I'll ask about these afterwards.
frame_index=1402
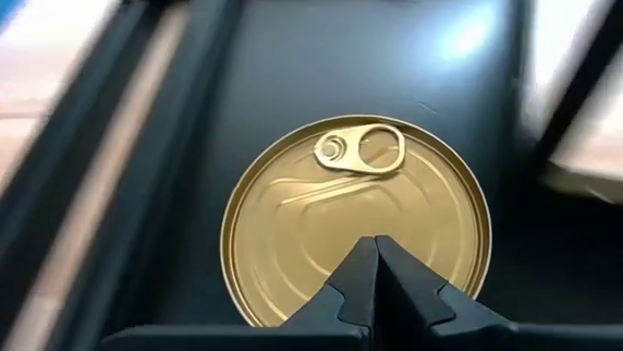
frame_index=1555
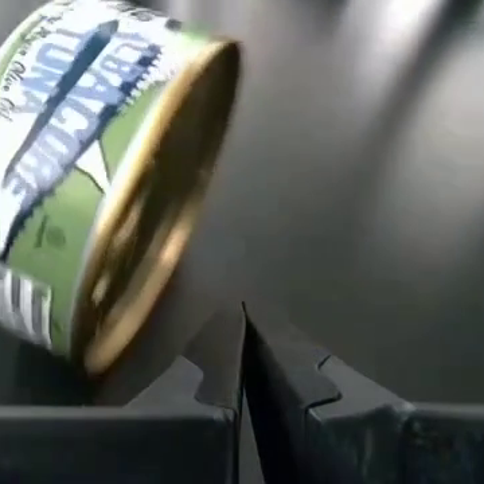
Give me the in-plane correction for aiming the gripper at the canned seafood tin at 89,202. 3.1 cm left / 3.6 cm up.
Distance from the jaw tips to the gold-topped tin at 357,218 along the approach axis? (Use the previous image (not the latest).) About 1.1 cm.
